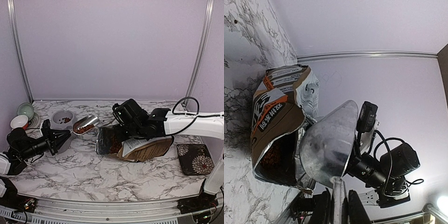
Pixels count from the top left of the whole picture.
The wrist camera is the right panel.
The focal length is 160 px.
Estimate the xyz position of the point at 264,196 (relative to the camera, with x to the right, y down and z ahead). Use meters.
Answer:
(-0.186, 0.219, 0.340)

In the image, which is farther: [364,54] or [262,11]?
[364,54]

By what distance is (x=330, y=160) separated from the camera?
0.344 feet

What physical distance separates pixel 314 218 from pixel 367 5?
2.312 feet

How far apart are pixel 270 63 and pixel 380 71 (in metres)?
0.67

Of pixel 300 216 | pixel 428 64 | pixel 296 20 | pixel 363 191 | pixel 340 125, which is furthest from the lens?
pixel 428 64

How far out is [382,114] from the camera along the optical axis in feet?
2.87

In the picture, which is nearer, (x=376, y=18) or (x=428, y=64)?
(x=376, y=18)

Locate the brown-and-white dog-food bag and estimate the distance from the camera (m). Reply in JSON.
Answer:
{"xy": [276, 107], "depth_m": 0.233}

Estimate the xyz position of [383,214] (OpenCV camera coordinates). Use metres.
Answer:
(0.281, 0.605, 0.762)

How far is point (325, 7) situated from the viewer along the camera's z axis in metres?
0.55

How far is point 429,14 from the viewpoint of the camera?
564mm

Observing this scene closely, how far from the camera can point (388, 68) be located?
0.93m

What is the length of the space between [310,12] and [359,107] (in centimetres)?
55.8

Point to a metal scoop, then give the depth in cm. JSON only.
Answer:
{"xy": [326, 145], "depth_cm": 11.0}

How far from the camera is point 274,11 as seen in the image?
495 mm

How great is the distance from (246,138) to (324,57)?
29.29 inches

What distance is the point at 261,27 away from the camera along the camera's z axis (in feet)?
1.28

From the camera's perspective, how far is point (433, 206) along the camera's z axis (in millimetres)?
704
